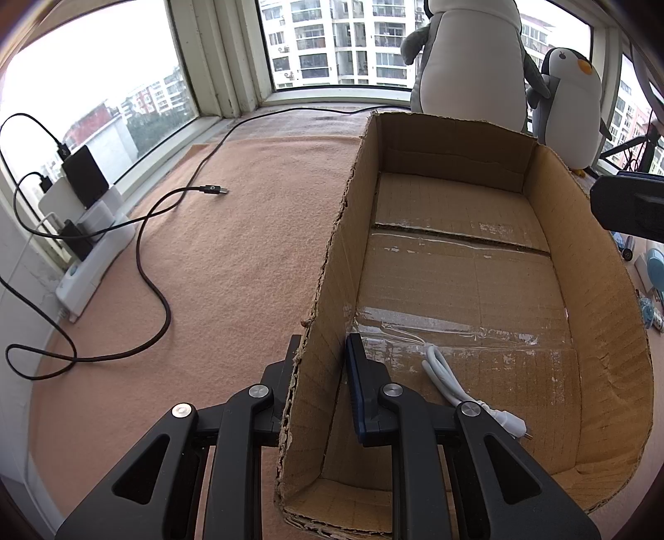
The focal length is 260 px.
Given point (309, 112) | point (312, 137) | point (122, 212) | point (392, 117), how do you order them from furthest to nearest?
1. point (309, 112)
2. point (312, 137)
3. point (122, 212)
4. point (392, 117)

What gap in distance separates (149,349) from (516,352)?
9.34 inches

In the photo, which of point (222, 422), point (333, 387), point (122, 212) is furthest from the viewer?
point (122, 212)

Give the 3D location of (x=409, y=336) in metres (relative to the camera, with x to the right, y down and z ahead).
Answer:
(0.045, 0.033, 0.132)

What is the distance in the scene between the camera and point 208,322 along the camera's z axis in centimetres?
15.4

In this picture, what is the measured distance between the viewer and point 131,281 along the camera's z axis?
0.604 ft

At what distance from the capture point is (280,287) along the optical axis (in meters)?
0.164

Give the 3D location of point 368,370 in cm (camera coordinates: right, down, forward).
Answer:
(1.6, 3.6, 9.2)

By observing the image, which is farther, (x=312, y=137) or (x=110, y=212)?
(x=312, y=137)

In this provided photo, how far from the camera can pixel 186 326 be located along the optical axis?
0.154 m

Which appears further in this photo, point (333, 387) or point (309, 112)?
point (309, 112)

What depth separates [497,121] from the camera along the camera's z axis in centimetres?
23.3

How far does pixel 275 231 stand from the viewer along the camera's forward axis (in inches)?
7.73

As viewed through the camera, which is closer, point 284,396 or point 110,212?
point 284,396

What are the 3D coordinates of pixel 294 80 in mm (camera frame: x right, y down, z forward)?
(-66, -395, 402)

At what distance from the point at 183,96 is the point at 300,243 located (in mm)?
424

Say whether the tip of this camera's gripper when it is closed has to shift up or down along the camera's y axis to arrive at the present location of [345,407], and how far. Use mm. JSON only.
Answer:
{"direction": "down", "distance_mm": 29}

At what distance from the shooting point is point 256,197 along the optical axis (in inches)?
8.98

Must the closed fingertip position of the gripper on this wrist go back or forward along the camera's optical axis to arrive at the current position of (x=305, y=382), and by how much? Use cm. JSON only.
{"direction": "back", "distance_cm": 5.8}

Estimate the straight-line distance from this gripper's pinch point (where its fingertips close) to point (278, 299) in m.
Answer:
0.047

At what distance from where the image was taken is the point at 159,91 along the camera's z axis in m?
0.281

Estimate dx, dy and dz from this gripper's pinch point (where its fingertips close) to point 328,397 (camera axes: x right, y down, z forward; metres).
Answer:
(0.001, 0.016, -0.032)

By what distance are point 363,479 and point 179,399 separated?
11.4cm

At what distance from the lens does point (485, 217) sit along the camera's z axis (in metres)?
0.178

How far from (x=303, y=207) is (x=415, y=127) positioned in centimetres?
12.2

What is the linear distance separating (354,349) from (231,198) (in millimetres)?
199

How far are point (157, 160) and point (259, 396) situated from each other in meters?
0.400
